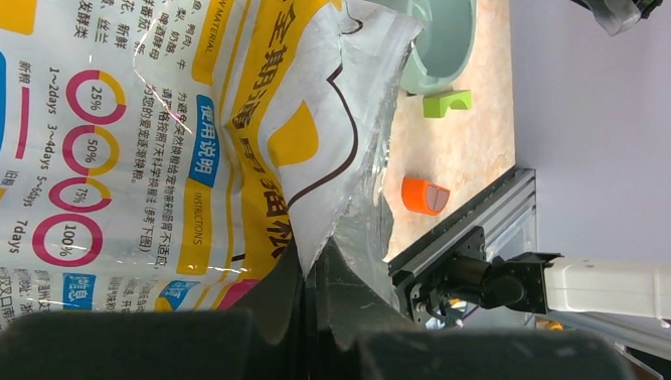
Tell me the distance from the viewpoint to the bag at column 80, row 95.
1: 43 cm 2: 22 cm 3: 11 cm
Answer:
2
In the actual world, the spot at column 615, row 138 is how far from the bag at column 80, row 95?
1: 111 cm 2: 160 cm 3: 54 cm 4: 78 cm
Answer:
4
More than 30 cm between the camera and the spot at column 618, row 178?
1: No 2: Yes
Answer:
2
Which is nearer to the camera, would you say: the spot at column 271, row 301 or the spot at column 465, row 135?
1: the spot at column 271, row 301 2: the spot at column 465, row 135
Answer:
1
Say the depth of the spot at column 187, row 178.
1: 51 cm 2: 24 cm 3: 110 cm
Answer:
2
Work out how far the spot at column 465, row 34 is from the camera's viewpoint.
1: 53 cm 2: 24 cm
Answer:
1
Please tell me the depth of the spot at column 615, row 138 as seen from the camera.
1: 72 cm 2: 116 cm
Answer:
1
